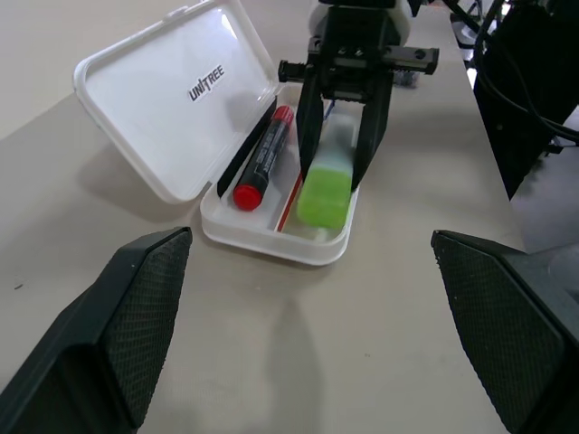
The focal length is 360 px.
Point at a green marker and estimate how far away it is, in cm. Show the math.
Position in the image: (324, 184)
Endpoints: (309, 166), (352, 177)
Span in the image = √((352 − 309)² + (177 − 166)²) = 44 px
Real span ≈ 2.7 cm
Distance from the camera = focal length × real span / span in the image = 360 × 2.7 / 44 = 22.1 cm
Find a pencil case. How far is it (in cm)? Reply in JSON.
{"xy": [181, 99], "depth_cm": 20.9}
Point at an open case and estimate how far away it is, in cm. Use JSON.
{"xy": [270, 238], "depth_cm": 19.6}
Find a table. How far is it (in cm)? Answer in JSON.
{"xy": [317, 344], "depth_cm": 17.3}
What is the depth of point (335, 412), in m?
0.151
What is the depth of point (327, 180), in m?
0.204
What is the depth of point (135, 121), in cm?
18.1
